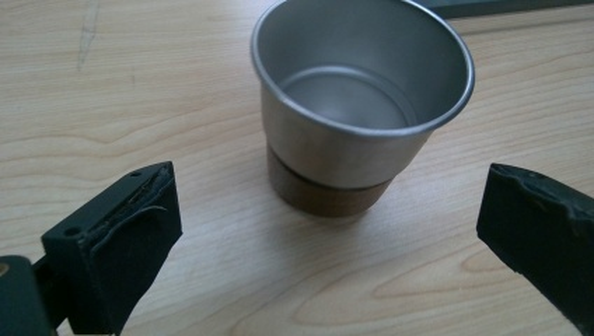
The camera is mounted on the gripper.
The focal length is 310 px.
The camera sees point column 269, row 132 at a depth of 0.119 m.
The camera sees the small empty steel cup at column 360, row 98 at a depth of 0.150 m.
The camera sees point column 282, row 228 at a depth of 0.158 m.
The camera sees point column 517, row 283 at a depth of 0.152 m.
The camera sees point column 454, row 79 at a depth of 0.116 m.
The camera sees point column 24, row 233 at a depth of 0.149 m.
